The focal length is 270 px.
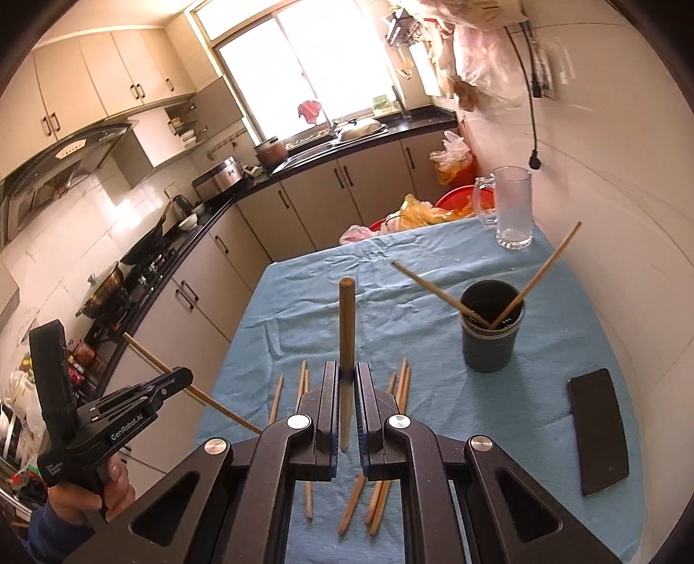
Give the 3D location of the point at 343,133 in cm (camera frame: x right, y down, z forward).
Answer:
(0.9, -101.2, 139.4)

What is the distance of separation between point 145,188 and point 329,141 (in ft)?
4.492

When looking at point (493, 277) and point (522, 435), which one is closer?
point (522, 435)

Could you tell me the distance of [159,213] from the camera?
1.517 metres

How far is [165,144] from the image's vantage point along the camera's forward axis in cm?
124.5

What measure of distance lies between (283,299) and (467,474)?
56.6 centimetres

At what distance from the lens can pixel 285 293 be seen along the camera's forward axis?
0.615 metres

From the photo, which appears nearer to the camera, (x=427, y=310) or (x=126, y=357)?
(x=427, y=310)

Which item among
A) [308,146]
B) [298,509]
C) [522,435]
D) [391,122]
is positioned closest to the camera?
[522,435]

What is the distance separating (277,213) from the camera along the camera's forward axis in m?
1.616

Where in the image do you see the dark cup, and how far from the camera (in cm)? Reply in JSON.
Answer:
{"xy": [490, 343], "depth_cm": 26.5}

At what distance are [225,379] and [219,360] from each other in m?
0.875

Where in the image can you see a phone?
(599, 438)

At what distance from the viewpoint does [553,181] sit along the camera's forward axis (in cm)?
46.1

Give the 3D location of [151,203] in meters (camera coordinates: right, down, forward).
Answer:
(-1.354, -0.687, 1.447)

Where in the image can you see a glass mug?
(512, 208)

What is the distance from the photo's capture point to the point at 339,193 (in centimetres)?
148.7

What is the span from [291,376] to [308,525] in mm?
248

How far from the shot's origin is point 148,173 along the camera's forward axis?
1.201 meters

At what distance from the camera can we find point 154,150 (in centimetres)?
115.4
